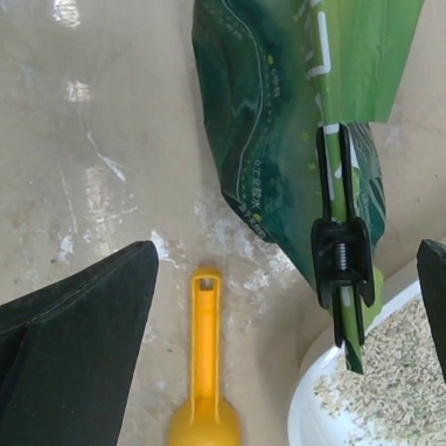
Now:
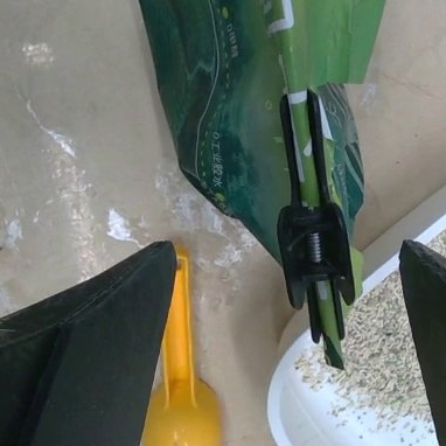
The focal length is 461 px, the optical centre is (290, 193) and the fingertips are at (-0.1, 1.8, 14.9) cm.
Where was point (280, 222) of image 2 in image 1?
[313, 231]
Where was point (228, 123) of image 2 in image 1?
[268, 152]
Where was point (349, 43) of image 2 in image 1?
[375, 88]
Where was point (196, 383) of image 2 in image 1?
[220, 401]
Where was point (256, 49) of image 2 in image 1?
[296, 90]
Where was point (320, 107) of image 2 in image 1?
[350, 140]
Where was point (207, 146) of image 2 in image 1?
[248, 172]
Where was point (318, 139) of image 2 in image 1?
[347, 165]
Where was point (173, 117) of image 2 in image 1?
[217, 147]
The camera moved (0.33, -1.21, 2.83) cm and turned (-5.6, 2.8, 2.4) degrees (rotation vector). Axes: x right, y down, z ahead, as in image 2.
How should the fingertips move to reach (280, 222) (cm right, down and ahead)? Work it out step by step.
Match in image 1: (313, 231)
Lens distortion: small
With the camera's turn undone = (313, 231) rotated by (5.6, -2.8, -2.4) degrees = (291, 185)
Parallax in y = 185 - 222 = -37 px
Pixels from centre = 185 - 193 = -8 px
Depth = (focal length * move down - pixels from centre * move ahead) / parallax = (461 * (-1.21) - (-8) * 2.83) / (-37) = (-557.81 - (-22.64)) / (-37) = -535.17 / (-37) = 14.5 cm
Right of the camera = (x - centre x) * depth / focal length = (280 - 290) * 14.5 / 461 = -0.3 cm
Down from the camera = (y - centre y) * depth / focal length = (222 - 193) * 14.5 / 461 = 0.9 cm
From the fingertips = (right, down, depth) - fingertips = (-0.3, 0.9, 14.5) - (-0.1, 1.8, 14.9) = (-0.2, -0.9, -0.4) cm
Would closing now pinch that exact spot? yes
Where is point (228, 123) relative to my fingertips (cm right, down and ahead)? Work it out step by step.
Match in image 1: (268, 152)
Lens distortion: small
With the camera's turn undone = (268, 152) rotated by (5.6, -2.8, -2.4) degrees = (242, 107)
Parallax in y = 107 - 123 = -16 px
Pixels from centre = 107 - 193 = -86 px
Depth = (focal length * move down - pixels from centre * move ahead) / parallax = (461 * (-1.21) - (-86) * 2.83) / (-16) = (-557.81 - (-243.38)) / (-16) = -314.43 / (-16) = 19.7 cm
Right of the camera = (x - centre x) * depth / focal length = (228 - 290) * 19.7 / 461 = -2.6 cm
Down from the camera = (y - centre y) * depth / focal length = (123 - 193) * 19.7 / 461 = -3.0 cm
From the fingertips = (right, down, depth) - fingertips = (-2.6, -3.0, 19.7) - (-0.1, 1.8, 14.9) = (-2.5, -4.8, 4.8) cm
Would closing now pinch that exact spot? no
